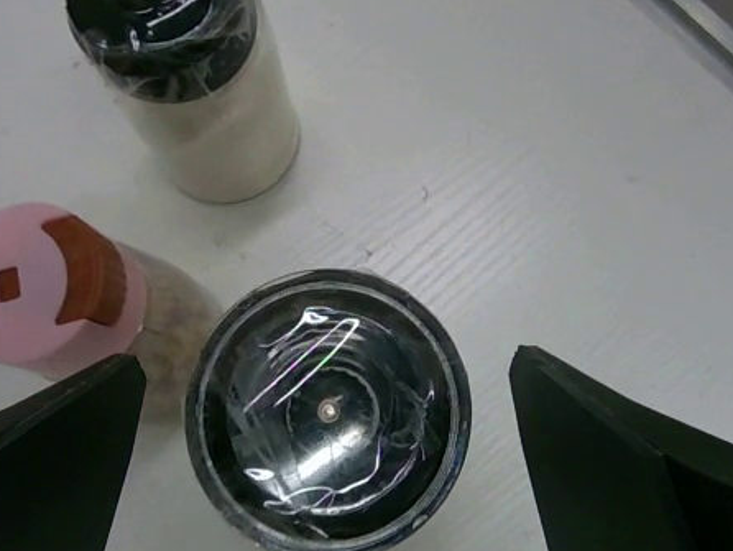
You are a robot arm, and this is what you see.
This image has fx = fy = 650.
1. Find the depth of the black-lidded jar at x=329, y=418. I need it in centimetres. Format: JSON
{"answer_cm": 13.8}
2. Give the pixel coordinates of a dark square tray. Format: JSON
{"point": null}
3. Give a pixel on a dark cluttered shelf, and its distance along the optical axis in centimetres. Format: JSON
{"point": null, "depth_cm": null}
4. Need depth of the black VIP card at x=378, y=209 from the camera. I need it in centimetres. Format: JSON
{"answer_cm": null}
